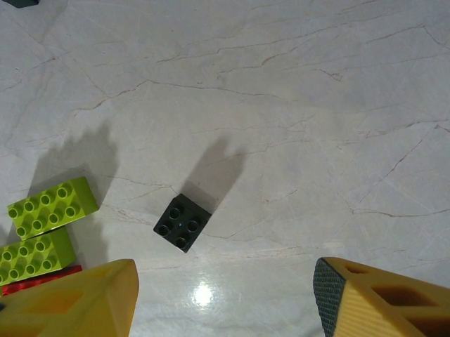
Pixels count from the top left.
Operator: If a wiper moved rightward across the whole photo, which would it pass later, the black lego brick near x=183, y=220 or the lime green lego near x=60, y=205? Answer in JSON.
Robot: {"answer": "the black lego brick"}
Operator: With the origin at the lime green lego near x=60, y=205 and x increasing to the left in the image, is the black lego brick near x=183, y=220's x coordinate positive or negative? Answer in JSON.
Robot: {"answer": "negative"}
